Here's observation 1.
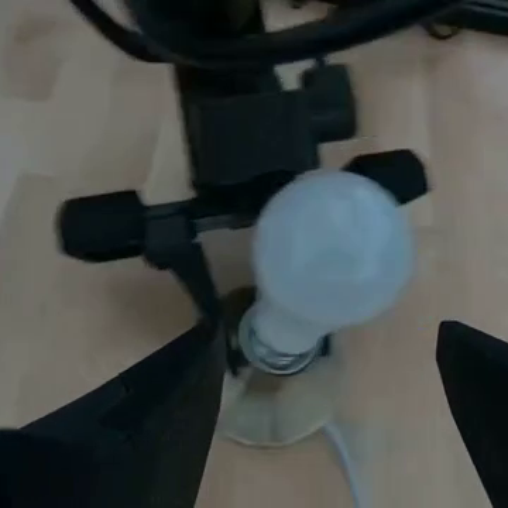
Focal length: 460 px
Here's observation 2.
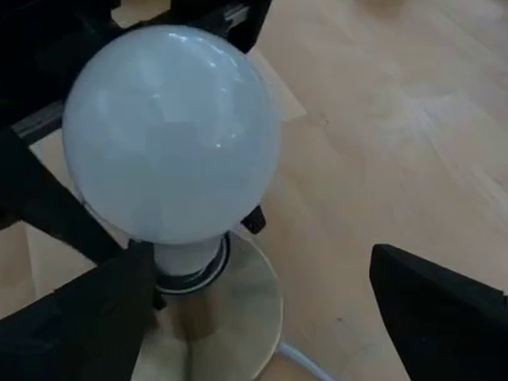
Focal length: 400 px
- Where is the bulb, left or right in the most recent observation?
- Left
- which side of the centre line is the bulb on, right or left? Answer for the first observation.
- Right
